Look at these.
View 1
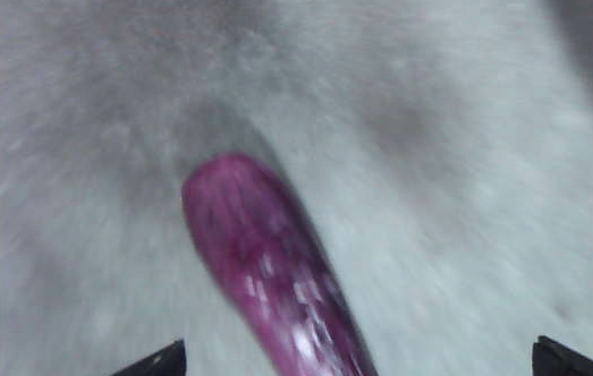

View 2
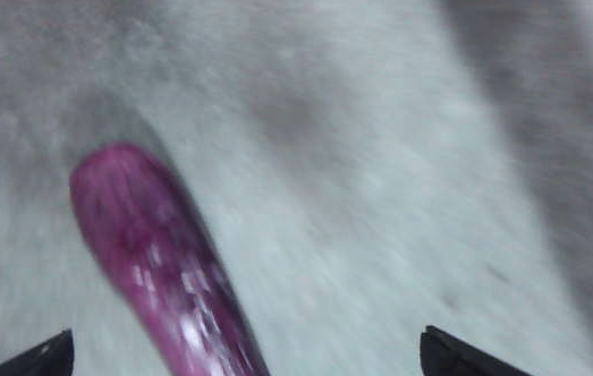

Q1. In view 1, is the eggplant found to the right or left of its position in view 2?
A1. right

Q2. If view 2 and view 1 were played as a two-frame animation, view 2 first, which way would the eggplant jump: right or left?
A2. right

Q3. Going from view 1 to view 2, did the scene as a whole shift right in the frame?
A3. no

